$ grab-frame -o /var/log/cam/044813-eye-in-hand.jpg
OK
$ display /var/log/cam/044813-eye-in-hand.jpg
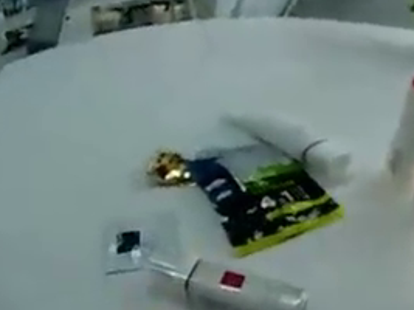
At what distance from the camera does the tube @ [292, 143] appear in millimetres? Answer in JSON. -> {"value_mm": 365}
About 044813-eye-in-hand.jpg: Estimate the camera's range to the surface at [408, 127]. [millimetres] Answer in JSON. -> {"value_mm": 293}
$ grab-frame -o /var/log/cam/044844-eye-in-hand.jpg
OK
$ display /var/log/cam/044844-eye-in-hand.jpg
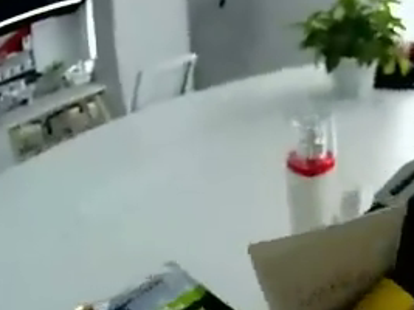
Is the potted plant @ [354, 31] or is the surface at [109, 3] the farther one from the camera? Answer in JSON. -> {"value": "surface at [109, 3]"}
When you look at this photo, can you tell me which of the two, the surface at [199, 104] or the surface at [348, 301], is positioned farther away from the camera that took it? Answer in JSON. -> {"value": "surface at [199, 104]"}
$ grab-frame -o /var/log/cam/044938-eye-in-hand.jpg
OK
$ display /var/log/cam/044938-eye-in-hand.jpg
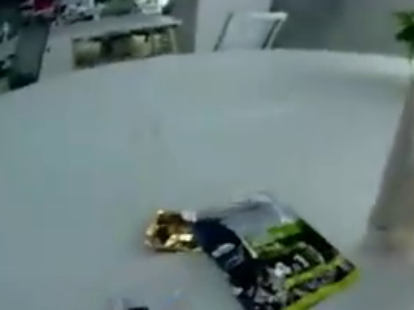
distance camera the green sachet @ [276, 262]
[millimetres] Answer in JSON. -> {"value_mm": 283}
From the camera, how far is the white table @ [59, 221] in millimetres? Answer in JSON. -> {"value_mm": 355}
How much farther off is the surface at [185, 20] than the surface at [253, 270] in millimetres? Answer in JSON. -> {"value_mm": 2458}
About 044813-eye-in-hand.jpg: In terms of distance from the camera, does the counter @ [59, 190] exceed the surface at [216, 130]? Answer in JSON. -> {"value": false}
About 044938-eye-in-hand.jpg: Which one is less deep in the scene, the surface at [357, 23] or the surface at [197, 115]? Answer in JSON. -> {"value": "surface at [197, 115]"}
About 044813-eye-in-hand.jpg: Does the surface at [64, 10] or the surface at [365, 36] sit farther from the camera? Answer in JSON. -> {"value": "surface at [64, 10]"}
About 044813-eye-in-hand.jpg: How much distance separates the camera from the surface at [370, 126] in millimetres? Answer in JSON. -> {"value_mm": 447}
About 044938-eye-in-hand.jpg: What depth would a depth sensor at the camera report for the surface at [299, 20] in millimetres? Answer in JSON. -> {"value_mm": 3067}
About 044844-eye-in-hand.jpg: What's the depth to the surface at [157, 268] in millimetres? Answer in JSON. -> {"value_mm": 382}
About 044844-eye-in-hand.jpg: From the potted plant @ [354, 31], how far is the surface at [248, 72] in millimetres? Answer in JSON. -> {"value_mm": 2311}
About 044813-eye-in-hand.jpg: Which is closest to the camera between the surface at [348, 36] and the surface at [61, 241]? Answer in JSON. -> {"value": "surface at [61, 241]"}
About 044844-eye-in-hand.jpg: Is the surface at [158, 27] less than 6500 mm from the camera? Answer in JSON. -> {"value": true}
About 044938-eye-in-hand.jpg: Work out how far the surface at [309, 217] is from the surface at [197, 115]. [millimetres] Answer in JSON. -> {"value_mm": 326}
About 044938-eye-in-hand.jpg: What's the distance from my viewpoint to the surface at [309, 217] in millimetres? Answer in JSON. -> {"value_mm": 342}
